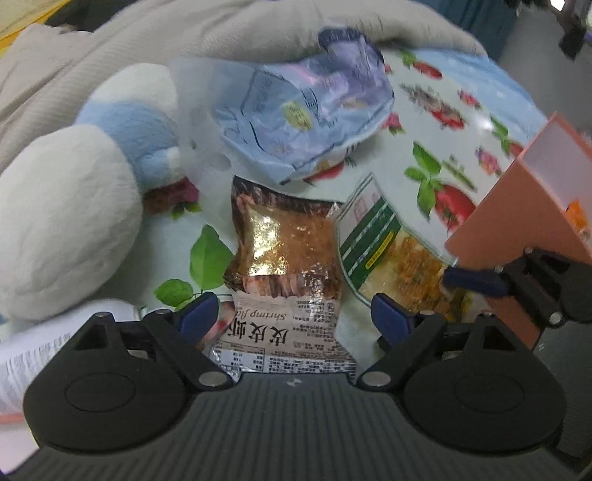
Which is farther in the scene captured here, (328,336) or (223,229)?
(223,229)

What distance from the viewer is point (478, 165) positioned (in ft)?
0.988

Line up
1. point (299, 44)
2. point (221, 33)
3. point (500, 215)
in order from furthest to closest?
point (299, 44) → point (221, 33) → point (500, 215)

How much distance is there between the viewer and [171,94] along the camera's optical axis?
161mm

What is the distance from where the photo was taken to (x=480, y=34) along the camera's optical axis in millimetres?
1321

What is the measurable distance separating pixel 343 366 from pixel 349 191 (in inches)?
5.90

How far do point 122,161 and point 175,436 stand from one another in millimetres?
144

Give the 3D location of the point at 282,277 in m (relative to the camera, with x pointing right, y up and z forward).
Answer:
(-0.008, -0.027, 0.167)

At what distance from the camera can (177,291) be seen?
18.2 cm

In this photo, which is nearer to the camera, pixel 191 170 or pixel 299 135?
pixel 191 170

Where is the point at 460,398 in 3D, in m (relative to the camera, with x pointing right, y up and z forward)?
(0.037, -0.038, 0.046)

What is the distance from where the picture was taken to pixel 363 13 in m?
0.377

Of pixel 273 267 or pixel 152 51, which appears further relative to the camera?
pixel 152 51

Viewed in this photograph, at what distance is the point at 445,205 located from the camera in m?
0.255

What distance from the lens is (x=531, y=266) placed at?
0.143 meters

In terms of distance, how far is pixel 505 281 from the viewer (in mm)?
148

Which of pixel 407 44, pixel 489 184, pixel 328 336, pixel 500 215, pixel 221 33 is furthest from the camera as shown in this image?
pixel 407 44

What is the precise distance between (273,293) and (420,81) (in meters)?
0.448

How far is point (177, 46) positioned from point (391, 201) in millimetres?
281

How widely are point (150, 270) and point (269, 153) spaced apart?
134mm

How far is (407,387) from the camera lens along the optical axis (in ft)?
0.177

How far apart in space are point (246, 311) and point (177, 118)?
13.6 cm

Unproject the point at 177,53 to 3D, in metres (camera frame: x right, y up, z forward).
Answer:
(-0.127, 0.193, 0.231)
